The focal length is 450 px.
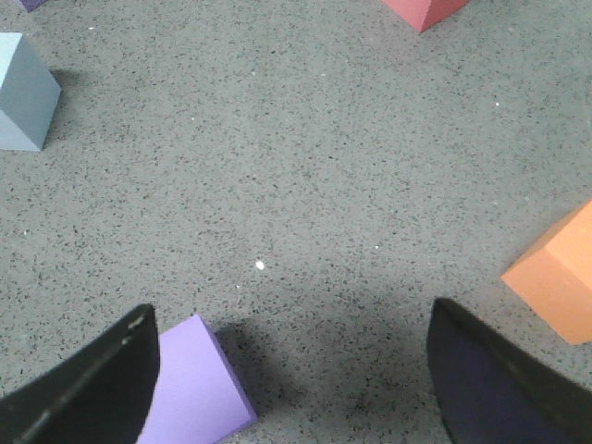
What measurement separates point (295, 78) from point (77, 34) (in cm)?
19.4

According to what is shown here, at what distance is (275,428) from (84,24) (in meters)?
0.365

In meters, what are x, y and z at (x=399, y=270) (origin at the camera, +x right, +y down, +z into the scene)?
(0.074, 0.041, 0.318)

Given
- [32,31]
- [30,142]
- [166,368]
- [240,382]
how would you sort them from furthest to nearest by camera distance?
1. [32,31]
2. [30,142]
3. [240,382]
4. [166,368]

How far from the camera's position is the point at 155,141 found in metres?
0.357

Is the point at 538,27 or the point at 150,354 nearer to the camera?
the point at 150,354

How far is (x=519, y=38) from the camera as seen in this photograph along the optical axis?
410 mm

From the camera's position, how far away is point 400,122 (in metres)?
0.369

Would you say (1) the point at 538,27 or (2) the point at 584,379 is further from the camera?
(1) the point at 538,27

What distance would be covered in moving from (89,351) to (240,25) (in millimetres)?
372

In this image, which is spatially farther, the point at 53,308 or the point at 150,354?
the point at 53,308

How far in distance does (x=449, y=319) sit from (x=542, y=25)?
41.6 cm

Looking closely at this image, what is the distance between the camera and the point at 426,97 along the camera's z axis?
0.381m

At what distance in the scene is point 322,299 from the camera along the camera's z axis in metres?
0.309

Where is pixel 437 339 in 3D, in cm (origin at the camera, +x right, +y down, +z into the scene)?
(3.4, 3.0, 10.9)

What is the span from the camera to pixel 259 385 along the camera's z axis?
286 mm

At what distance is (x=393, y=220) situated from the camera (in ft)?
1.095

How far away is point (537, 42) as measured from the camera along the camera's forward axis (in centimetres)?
40.9

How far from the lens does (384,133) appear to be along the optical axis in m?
0.365

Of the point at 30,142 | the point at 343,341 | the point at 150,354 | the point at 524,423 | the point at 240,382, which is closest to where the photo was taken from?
the point at 524,423

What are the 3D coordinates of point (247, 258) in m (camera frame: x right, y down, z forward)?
(-0.032, 0.033, 0.319)

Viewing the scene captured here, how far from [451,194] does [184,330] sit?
0.218 metres

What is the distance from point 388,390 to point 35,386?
247 mm
